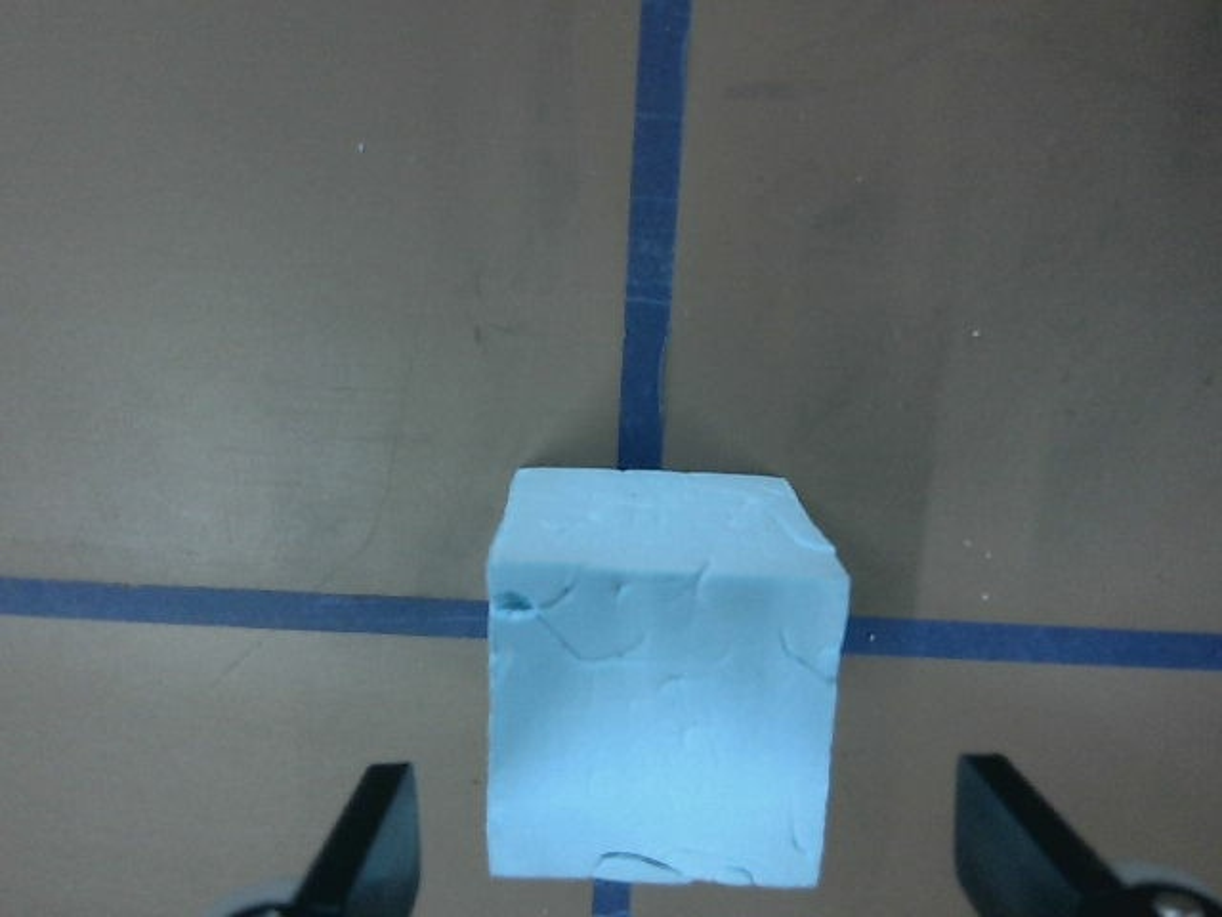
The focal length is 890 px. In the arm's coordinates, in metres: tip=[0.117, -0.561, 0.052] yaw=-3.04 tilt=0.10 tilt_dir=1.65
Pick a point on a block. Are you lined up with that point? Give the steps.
Block: pixel (669, 606)
Going straight down, the gripper lands at: (680, 778)
Gap right in the picture ≈ -0.002 m
Gap up in the picture ≈ 0.036 m
Picture right, in the arm's axes = (cos(yaw), sin(yaw)) = (cos(-3.04), sin(-3.04)) = (-0.995, -0.101)
Picture up, in the arm's axes = (-sin(yaw), cos(yaw)) = (0.101, -0.995)
Move = gap right * picture right + gap up * picture up = -0.002 * (-0.995, -0.101) + 0.036 * (0.101, -0.995) = (0.006, -0.036) m
New position = tip + move = (0.117, -0.561) + (0.006, -0.036) = (0.123, -0.597) m
Distance to move = sqrt(0.006^2 + (-0.036)^2) = 0.036 m
Lined up (within 0.02 m)? 0.036 >= 0.02, so no
